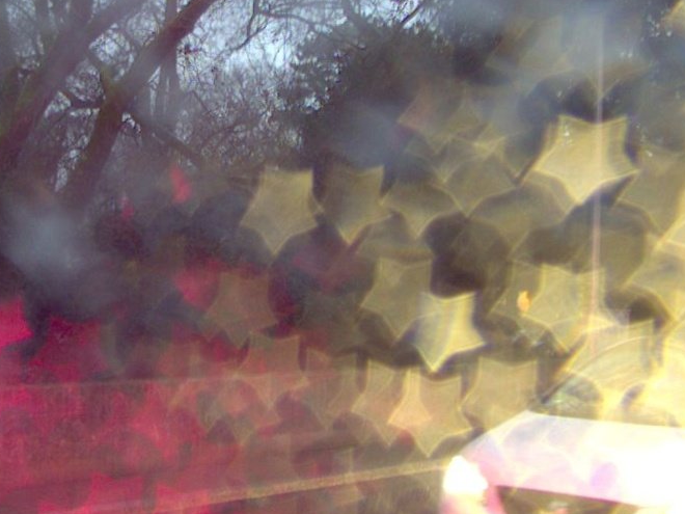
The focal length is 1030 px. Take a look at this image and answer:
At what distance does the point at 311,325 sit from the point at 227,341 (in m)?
1.31

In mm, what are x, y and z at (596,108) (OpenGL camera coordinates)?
(4142, 2404, -19312)

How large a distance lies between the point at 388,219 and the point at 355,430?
13.8 ft

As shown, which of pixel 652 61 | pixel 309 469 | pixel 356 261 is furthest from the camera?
pixel 652 61

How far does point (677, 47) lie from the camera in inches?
788

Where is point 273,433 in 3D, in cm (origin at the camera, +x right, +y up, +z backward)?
(-69, -170, -1042)

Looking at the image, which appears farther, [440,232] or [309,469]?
[440,232]

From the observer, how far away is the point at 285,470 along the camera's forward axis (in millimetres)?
9504

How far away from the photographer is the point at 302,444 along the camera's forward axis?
35.4 feet

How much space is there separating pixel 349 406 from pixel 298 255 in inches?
90.7

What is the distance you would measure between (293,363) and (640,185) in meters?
10.3

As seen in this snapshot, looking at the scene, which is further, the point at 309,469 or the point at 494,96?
the point at 494,96

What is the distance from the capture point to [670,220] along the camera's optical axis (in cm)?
2087

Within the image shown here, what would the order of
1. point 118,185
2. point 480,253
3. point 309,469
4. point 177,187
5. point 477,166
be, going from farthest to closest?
point 118,185, point 177,187, point 477,166, point 480,253, point 309,469

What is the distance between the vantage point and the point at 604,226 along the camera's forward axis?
68.2 ft

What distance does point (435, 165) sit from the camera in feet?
49.5

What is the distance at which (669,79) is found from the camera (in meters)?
23.4

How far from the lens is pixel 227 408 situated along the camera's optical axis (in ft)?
32.4

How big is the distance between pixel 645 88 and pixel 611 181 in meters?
4.21

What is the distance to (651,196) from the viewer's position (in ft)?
68.0

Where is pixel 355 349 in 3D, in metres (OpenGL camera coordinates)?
(0.14, -1.24, -14.82)

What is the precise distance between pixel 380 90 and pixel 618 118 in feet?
21.8
